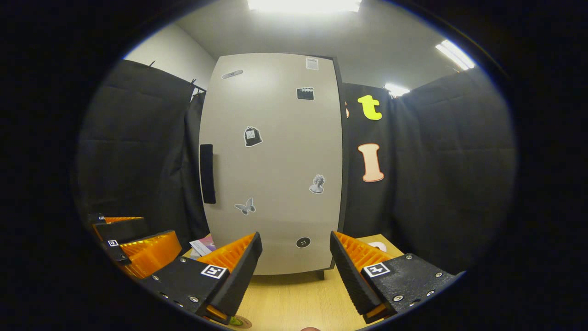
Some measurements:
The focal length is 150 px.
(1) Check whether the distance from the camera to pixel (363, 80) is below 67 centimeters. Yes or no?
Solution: no
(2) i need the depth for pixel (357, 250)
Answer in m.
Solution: 0.099 meters
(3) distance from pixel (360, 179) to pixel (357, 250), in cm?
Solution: 89.1 centimeters
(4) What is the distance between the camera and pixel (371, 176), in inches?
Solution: 35.8 inches
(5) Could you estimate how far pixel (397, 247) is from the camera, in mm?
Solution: 768 millimeters
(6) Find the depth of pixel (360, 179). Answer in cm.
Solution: 90.3 centimeters
